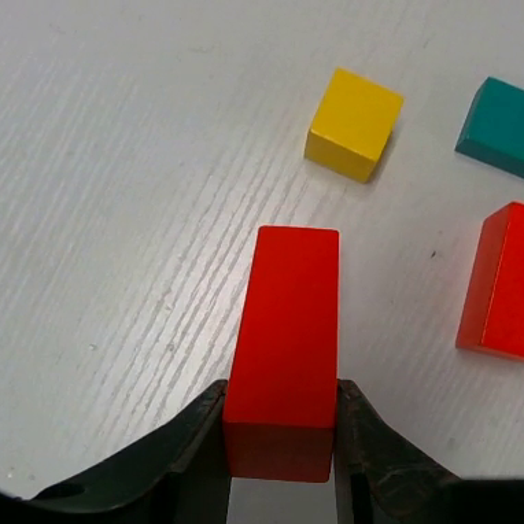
Operator: If the yellow cube at (354, 121) and the teal bar at (521, 133) swapped places, would the yellow cube at (354, 121) end up farther right in the picture?
Robot: yes
Operator: If the yellow cube at (354, 121) were nudged slightly rightward in the image, would it get farther sideways from the teal bar at (521, 133)?
Robot: no
Operator: If the image is revealed gradually from the bottom up, which of the teal bar at (521, 133) or the long red bar at (280, 405) appears last?
Robot: the teal bar
Operator: Picture a shutter sliding up over the image from the bottom. Which gets covered first: the yellow cube at (354, 121) or the long red bar at (280, 405)?
Robot: the long red bar
